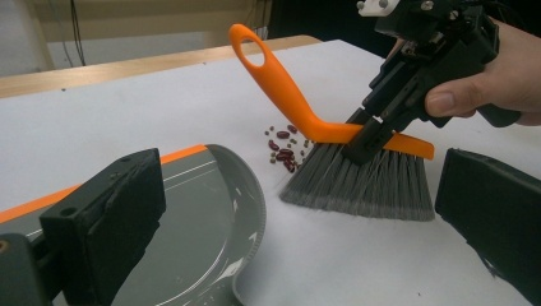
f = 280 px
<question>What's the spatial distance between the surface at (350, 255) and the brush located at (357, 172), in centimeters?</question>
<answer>The actual distance between the surface at (350, 255) and the brush located at (357, 172) is close to 7.0 centimeters.</answer>
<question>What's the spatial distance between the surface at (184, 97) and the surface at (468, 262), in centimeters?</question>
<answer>The actual distance between the surface at (184, 97) and the surface at (468, 262) is close to 34.9 centimeters.</answer>
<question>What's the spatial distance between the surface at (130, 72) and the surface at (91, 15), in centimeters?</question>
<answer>The actual distance between the surface at (130, 72) and the surface at (91, 15) is close to 113.7 centimeters.</answer>
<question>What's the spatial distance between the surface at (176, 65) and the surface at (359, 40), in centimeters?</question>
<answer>The actual distance between the surface at (176, 65) and the surface at (359, 40) is close to 85.1 centimeters.</answer>
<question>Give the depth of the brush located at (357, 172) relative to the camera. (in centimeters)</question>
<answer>From the viewpoint of this photo, the brush located at (357, 172) is 24.2 centimeters away.</answer>
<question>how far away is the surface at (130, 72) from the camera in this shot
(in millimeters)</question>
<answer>From the lens, the surface at (130, 72) is about 427 millimeters away.</answer>
